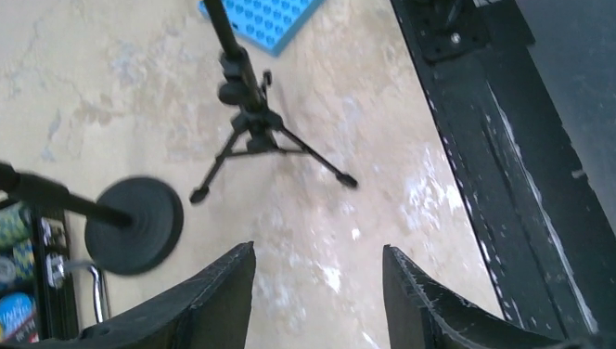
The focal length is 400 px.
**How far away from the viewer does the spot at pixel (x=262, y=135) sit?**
approx. 31.8 centimetres

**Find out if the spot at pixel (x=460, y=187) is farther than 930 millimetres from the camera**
no

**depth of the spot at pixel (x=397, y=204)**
approx. 38.8 centimetres

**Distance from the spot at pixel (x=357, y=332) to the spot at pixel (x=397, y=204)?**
approx. 12.7 centimetres

